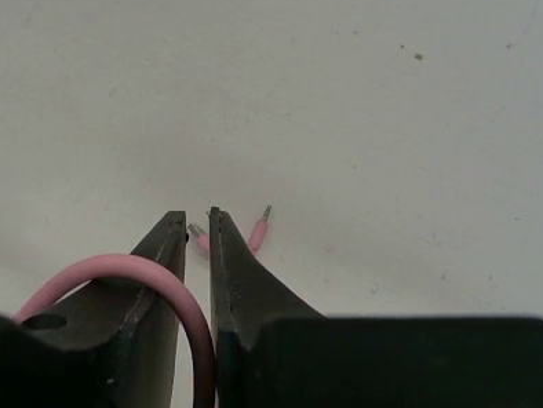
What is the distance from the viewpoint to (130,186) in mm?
404

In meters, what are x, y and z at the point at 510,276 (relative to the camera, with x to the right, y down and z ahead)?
(0.158, 0.047, 0.377)

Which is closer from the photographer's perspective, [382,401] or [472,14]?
[382,401]

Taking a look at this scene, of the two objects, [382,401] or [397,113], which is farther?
[397,113]

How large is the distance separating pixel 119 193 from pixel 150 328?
33.3 cm

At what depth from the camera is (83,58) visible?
0.45 metres

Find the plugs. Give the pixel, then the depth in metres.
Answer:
[258,230], 0.389 metres

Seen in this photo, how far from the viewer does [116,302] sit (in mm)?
85

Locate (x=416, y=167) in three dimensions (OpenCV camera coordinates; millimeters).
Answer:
(106, -27, 408)

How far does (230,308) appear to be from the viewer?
0.08 m

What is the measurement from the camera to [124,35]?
1.501ft

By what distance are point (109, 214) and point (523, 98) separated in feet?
1.08

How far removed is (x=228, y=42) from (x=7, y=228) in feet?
0.77

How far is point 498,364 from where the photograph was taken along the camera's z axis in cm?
3.5

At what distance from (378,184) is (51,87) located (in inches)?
11.02

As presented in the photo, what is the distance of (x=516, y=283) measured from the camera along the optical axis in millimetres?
376

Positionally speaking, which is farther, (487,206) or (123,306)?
(487,206)

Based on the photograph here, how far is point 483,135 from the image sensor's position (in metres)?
0.42

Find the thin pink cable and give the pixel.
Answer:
(188, 310)
